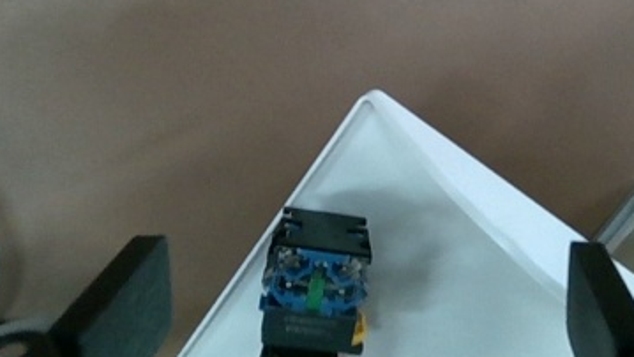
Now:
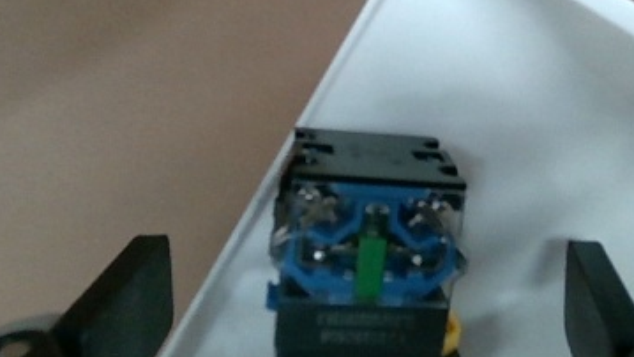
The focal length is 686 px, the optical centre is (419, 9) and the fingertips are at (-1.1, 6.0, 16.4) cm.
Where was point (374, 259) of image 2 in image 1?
[317, 290]
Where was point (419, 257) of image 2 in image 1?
[343, 290]
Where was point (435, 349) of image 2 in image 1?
[347, 341]
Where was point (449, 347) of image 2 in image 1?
[357, 341]
